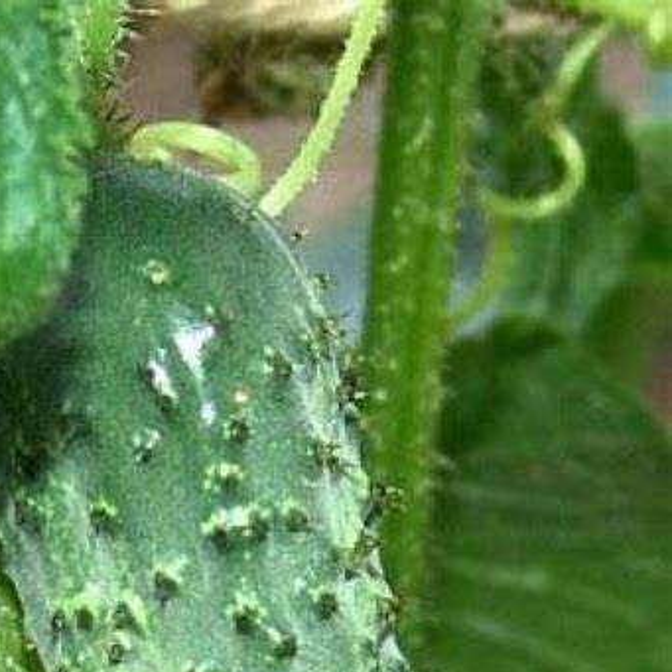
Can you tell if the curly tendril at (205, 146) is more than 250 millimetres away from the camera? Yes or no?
yes
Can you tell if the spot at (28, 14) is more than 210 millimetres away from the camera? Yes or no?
yes
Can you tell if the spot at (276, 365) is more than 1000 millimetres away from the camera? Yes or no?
no
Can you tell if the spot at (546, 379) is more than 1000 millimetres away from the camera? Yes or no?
no
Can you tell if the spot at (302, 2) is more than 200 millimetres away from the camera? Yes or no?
yes
